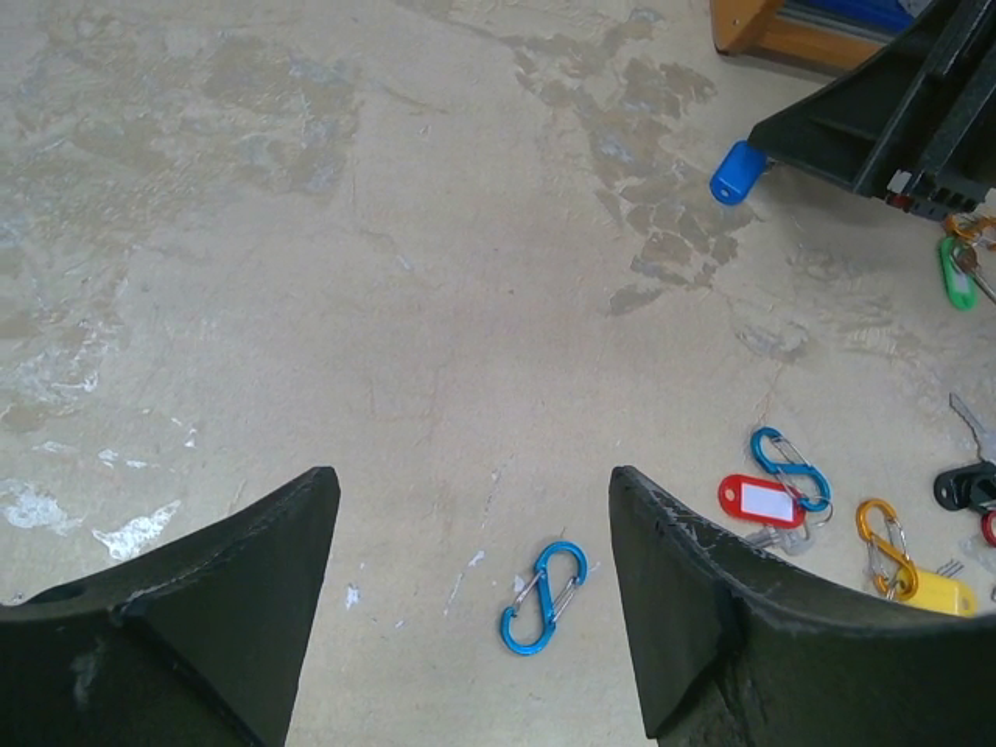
[request] Say the red clip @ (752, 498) is blown rightward. Does it drift toward the middle or the edge of the image?
[reply] the edge
[request] If the yellow-tagged key @ (939, 595)'s image x-coordinate (increasing rightward) were mistakenly reported using the red clip's, would the value be too large or too small?
[reply] too small
[request] Where would the yellow-tagged key @ (939, 595) land, bottom or top, once the image is given a quarter-turn clockwise?
[reply] bottom
